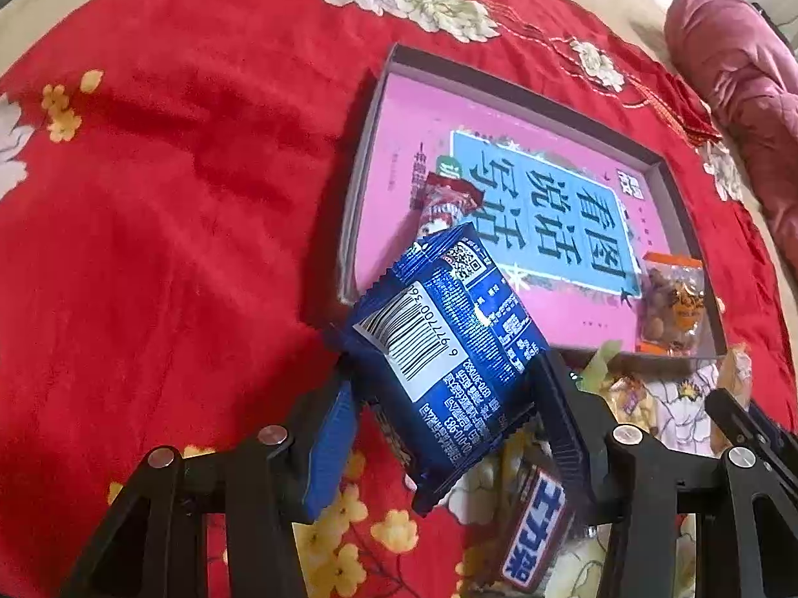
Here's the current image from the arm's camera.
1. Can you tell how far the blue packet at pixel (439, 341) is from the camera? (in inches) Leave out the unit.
4.0
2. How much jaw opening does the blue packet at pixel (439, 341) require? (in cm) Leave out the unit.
5.2
